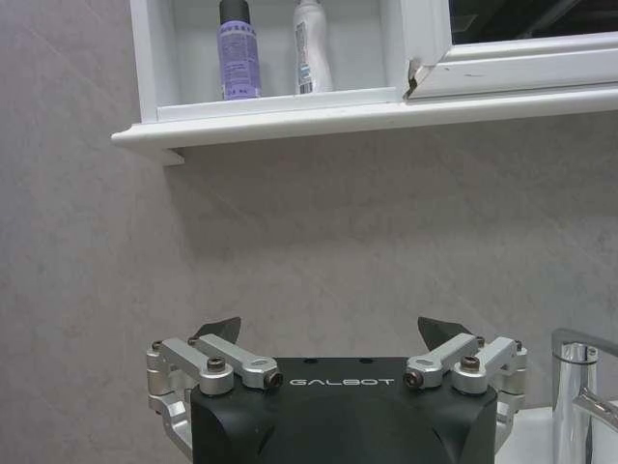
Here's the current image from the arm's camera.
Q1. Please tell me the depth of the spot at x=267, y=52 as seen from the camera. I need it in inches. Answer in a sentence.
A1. The z-distance from the camera to the spot at x=267, y=52 is 19.4in.

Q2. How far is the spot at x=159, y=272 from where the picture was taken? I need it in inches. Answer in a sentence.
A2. Along the camera's viewing axis, the spot at x=159, y=272 is 19.8in out.

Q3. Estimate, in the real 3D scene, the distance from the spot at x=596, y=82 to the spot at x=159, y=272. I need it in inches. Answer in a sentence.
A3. Taking depth into account, the spot at x=596, y=82 and the spot at x=159, y=272 are 21.6in apart.

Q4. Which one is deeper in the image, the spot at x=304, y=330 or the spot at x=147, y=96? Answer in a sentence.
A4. Between the spot at x=147, y=96 and the spot at x=304, y=330, the one lying at greater depth is the spot at x=304, y=330.

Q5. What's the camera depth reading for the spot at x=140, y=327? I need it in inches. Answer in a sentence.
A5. The range from the camera to the spot at x=140, y=327 is 19.9in.

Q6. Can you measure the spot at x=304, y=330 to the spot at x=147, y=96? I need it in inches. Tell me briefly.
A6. The spot at x=304, y=330 and the spot at x=147, y=96 are 13.2in apart.

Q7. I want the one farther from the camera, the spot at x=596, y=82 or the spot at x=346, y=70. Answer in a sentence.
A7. Of the spot at x=596, y=82 and the spot at x=346, y=70, the one sitting further away is the spot at x=346, y=70.

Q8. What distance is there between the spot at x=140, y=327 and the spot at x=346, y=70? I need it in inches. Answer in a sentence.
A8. Measured in 3D, the distance from the spot at x=140, y=327 to the spot at x=346, y=70 is 17.2in.

